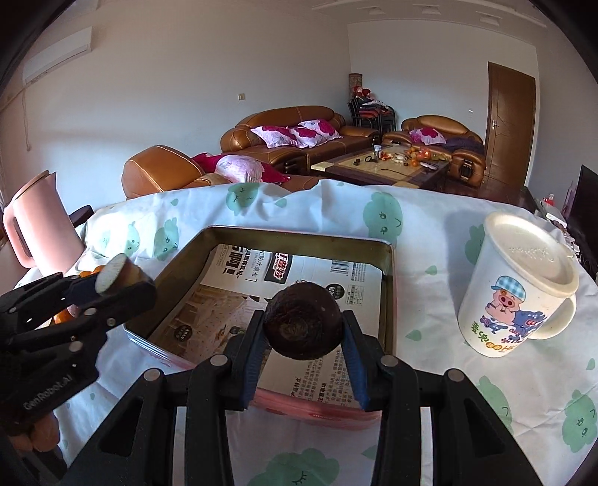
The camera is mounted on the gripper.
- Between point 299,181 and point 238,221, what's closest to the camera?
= point 238,221
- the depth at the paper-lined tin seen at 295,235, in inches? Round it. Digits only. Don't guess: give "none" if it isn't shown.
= 9
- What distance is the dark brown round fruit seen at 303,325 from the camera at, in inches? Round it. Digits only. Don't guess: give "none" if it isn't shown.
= 4
